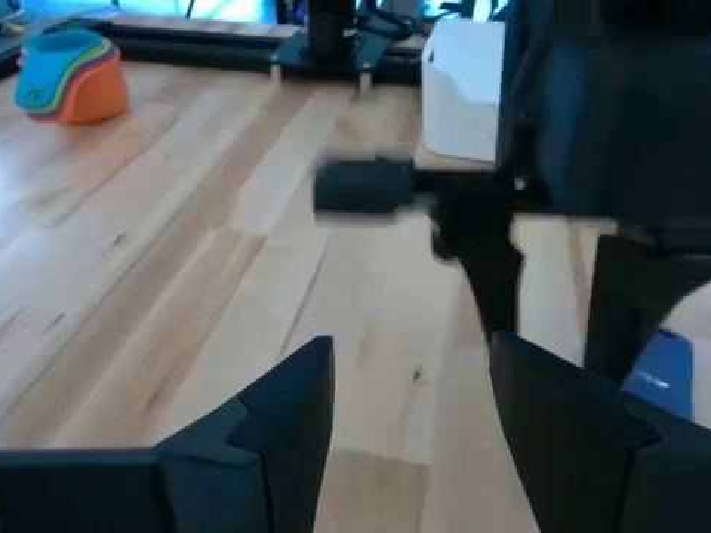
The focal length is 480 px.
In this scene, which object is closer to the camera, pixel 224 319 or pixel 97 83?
pixel 224 319

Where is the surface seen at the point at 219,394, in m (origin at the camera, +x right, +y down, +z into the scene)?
(-0.072, 0.068, 0.257)

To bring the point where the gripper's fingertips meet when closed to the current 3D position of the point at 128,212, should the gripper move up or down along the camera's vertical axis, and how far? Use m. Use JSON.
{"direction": "up", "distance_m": 0.062}

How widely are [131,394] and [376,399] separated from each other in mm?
131

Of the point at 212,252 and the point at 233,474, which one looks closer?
the point at 233,474

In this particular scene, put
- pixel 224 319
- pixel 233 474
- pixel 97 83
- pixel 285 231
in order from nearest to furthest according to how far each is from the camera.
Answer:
pixel 233 474 → pixel 224 319 → pixel 285 231 → pixel 97 83

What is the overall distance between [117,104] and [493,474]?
19.70 inches

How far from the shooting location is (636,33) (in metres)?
0.128

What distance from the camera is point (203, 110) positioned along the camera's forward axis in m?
0.524

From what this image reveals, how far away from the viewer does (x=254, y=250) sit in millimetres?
348

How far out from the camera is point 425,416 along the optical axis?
25.1 centimetres

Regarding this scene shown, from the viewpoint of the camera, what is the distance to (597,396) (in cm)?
7.2

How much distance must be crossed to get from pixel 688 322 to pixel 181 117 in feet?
1.613

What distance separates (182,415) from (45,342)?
0.103m

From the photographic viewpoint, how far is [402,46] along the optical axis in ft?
2.004

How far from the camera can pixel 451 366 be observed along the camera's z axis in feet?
0.905

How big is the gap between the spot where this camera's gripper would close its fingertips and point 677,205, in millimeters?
77

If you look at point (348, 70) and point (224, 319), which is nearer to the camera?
point (224, 319)

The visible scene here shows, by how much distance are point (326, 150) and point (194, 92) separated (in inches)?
8.08

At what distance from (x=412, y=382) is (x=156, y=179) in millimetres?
288

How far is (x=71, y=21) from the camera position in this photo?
2.163ft

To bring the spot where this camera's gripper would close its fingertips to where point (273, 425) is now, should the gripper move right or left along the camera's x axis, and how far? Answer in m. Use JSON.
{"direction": "left", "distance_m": 0.024}

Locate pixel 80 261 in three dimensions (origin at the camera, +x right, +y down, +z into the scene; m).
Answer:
(-0.191, -0.004, 0.336)

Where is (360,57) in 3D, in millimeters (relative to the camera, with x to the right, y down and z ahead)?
(6, -253, 579)

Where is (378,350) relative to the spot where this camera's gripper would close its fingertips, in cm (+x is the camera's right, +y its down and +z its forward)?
(0.1, 2.9, 17.4)

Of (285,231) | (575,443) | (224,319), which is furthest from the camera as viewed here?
(285,231)

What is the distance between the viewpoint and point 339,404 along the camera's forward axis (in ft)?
0.834
